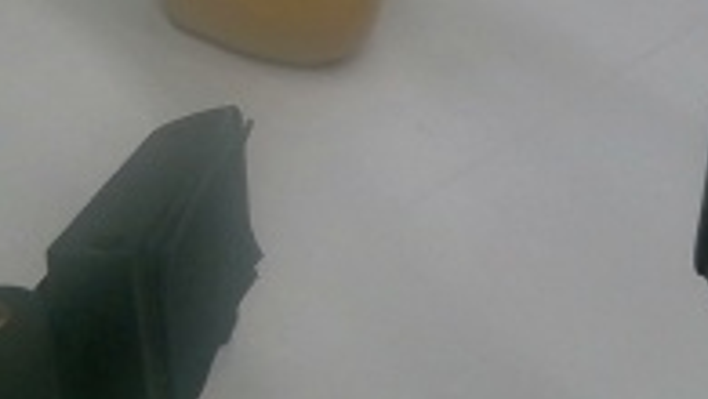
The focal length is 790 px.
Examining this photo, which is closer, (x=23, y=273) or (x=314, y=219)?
(x=23, y=273)

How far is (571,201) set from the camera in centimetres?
22.4

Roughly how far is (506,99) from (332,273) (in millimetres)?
105

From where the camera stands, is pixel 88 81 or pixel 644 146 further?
pixel 644 146

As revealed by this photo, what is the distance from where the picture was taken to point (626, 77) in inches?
11.42

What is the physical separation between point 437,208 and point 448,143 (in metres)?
0.03

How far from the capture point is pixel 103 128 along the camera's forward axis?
0.636 ft

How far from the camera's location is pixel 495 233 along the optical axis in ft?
0.67

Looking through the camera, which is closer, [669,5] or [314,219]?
[314,219]

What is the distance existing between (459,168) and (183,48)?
8.5 centimetres

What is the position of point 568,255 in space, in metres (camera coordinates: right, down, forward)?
(0.057, 0.015, 0.206)

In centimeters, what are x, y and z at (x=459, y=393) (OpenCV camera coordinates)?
(2.2, 4.0, 16.5)

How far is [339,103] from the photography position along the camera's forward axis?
0.748ft

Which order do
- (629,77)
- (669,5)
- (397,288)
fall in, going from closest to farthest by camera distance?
(397,288)
(629,77)
(669,5)

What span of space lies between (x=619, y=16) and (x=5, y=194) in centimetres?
26.0

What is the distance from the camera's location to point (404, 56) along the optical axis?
25.7cm

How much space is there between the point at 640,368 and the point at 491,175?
0.07 metres

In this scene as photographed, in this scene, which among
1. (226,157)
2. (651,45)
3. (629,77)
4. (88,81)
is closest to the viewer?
(226,157)

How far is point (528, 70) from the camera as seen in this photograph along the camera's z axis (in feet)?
0.90

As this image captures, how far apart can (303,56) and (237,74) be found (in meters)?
0.02

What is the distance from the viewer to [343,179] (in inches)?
8.01

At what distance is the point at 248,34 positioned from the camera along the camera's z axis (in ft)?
0.73

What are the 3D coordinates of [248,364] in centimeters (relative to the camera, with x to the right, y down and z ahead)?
(-2.0, 3.2, 15.7)
